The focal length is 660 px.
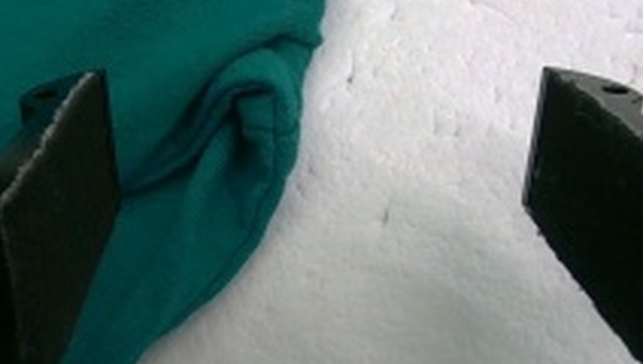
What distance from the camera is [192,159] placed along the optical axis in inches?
4.51

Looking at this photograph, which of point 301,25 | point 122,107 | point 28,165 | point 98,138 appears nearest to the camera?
point 28,165

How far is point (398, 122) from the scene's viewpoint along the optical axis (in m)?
0.136

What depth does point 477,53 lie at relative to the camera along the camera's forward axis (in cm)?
14.5

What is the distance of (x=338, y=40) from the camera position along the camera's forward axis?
0.147 meters

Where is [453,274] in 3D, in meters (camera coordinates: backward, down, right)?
(-0.119, 0.016, 0.023)

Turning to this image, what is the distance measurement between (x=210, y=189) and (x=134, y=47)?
0.042m

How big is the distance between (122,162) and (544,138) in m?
0.070

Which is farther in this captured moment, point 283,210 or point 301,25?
point 301,25

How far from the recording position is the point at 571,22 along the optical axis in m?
0.148

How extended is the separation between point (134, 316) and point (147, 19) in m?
0.067

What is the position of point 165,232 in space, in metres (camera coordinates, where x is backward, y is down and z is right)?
(-0.108, 0.008, -0.026)

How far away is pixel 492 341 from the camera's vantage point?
11.3 centimetres

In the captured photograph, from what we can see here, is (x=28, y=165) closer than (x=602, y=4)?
Yes

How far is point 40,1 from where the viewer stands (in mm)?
145

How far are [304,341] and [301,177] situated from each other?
3.1cm

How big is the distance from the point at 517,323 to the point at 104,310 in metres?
0.068

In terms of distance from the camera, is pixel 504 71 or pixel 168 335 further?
pixel 504 71

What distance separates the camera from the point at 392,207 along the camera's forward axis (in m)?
0.126

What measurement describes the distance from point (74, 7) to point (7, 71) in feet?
0.072

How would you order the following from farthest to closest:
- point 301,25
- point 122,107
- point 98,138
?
point 301,25 → point 122,107 → point 98,138

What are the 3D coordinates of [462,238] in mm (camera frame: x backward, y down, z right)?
(-123, 10, 25)

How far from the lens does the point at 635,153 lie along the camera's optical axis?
0.269 ft
